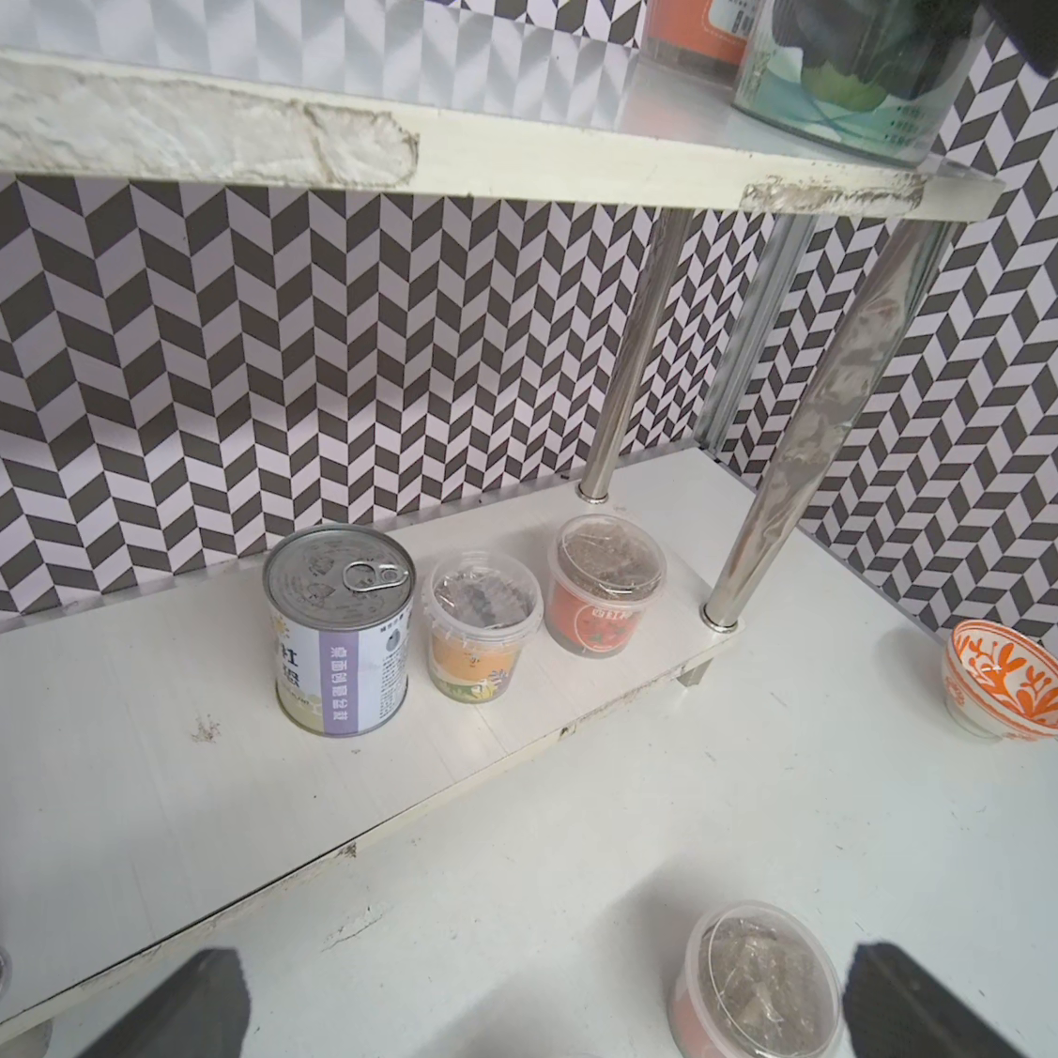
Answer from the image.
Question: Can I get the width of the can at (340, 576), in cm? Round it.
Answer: Roughly 6cm.

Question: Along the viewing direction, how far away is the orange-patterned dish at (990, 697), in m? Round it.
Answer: Roughly 0.51m.

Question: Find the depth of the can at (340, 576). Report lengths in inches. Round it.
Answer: The can at (340, 576) sits about 13in away.

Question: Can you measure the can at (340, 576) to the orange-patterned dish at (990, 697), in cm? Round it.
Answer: Estimated: 51cm.

